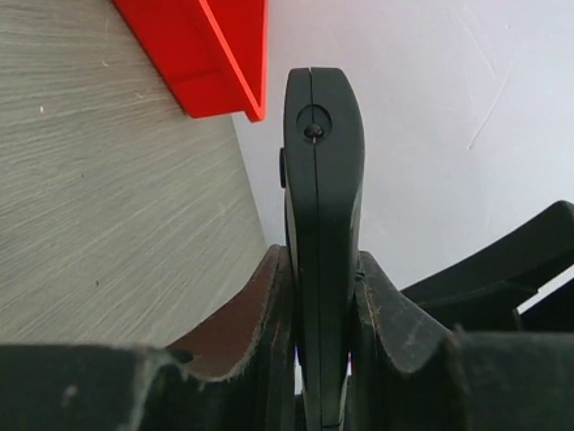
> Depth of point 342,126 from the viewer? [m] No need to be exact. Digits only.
0.09
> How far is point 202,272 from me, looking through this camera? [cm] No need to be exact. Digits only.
51
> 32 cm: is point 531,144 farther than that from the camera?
Yes.
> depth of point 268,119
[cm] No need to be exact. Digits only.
73
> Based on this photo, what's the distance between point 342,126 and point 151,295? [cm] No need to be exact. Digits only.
35
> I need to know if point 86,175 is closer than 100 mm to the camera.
No.
